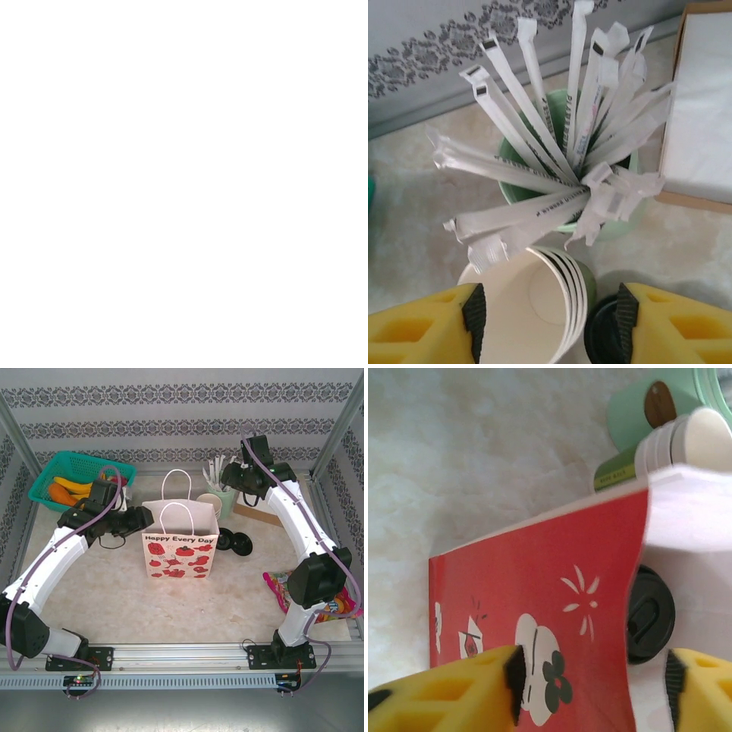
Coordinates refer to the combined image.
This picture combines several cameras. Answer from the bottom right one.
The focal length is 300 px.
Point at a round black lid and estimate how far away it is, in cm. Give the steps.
Location: (651, 614)
Edges: (647, 660), (654, 572)
Apparent size = sqrt((654 - 647)**2 + (660 - 572)**2) = 88 px
Physical size ~ 7.9 cm
Depth = focal length * physical size / apparent size = 300 * 7.9 / 88 = 26.9 cm
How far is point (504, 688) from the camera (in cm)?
7.5
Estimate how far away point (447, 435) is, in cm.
28.2
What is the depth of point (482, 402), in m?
0.303
